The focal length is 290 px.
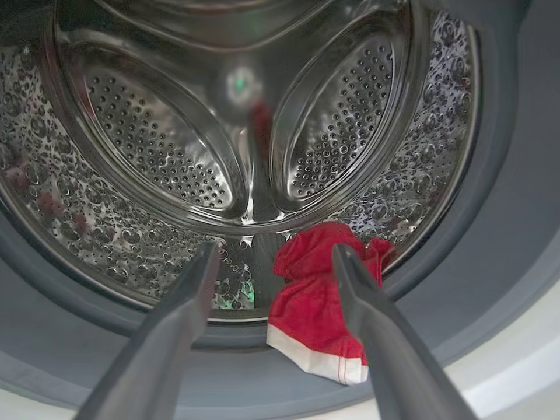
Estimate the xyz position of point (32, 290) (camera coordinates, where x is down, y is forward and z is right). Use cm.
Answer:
(4.6, 15.5, -14.1)

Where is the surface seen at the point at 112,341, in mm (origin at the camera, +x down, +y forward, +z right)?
(85, 176, -107)

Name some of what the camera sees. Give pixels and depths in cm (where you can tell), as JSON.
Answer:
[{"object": "washing machine", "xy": [549, 338], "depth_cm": 16.5}, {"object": "clothes", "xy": [310, 304]}]

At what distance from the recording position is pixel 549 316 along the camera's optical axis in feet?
0.505

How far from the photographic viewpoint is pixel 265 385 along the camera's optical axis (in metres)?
0.177

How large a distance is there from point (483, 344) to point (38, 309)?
0.874 feet

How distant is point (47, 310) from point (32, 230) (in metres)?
0.057

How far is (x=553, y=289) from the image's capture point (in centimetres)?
13.7

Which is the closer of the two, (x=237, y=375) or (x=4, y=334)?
(x=4, y=334)

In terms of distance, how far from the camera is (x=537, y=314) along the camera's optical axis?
15.1 centimetres

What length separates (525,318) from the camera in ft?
0.506

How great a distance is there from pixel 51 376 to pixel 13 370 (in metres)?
0.017

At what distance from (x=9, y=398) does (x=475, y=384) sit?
293 mm

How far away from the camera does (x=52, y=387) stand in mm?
141

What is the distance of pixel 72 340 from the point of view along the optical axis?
0.155 m

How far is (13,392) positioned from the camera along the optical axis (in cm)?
13.8
